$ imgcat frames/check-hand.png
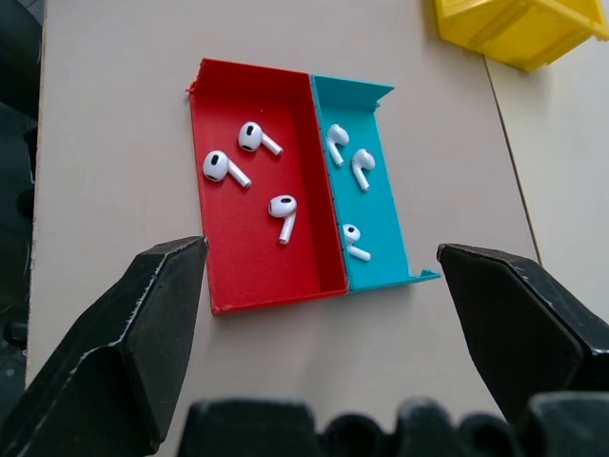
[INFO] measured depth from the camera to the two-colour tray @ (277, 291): 222 millimetres
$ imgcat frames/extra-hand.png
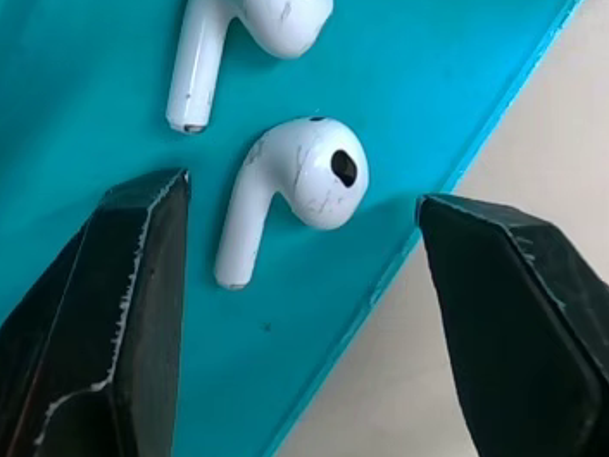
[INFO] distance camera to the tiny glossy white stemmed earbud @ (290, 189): 92 millimetres
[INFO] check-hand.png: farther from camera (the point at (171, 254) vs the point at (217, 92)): the point at (217, 92)
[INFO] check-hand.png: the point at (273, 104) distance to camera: 256 millimetres
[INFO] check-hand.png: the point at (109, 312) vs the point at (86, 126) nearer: the point at (109, 312)
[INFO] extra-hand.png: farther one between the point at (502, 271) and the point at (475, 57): the point at (475, 57)
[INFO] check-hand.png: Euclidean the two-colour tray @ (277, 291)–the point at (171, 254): 147 millimetres
